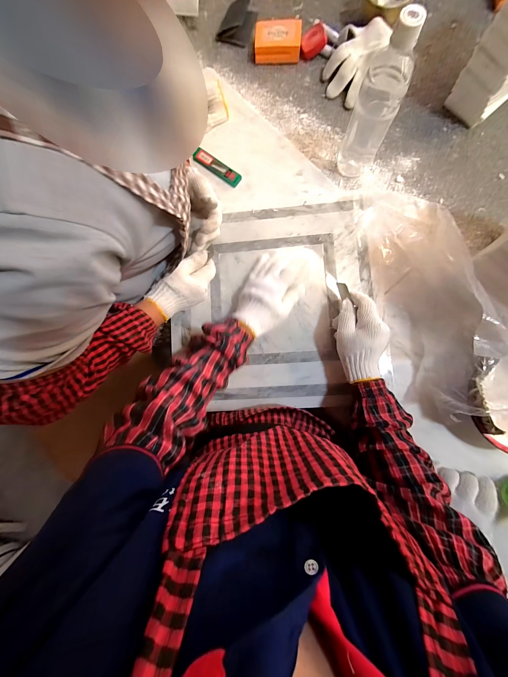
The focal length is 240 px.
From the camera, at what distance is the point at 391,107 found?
35.0 cm

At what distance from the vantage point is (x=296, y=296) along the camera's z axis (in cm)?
41.5

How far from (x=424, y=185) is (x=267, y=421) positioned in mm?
545

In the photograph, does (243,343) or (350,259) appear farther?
(350,259)

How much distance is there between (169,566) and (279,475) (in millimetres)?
101

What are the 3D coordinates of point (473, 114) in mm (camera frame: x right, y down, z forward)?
(409, -418, 443)

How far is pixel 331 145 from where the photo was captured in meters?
0.486

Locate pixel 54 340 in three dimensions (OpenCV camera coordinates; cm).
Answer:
(-15.7, 0.2, 18.7)

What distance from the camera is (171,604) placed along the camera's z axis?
5.15 inches

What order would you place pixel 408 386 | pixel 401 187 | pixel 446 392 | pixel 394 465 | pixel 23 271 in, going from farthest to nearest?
1. pixel 401 187
2. pixel 408 386
3. pixel 446 392
4. pixel 394 465
5. pixel 23 271

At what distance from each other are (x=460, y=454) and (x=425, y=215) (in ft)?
1.404

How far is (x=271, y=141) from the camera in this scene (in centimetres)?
48.5

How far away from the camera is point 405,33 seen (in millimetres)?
281

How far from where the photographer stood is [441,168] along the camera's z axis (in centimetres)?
46.8

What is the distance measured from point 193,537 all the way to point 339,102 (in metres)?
0.735

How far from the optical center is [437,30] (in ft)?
1.599

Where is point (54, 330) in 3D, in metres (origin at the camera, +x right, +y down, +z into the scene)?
(-0.148, -0.006, 0.176)

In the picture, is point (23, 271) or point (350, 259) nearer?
point (23, 271)

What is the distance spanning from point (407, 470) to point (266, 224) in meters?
0.453

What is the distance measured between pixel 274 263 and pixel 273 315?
96 mm

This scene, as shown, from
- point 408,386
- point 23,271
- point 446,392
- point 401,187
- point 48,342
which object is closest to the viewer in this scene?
point 23,271

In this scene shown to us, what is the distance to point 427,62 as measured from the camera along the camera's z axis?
485 mm
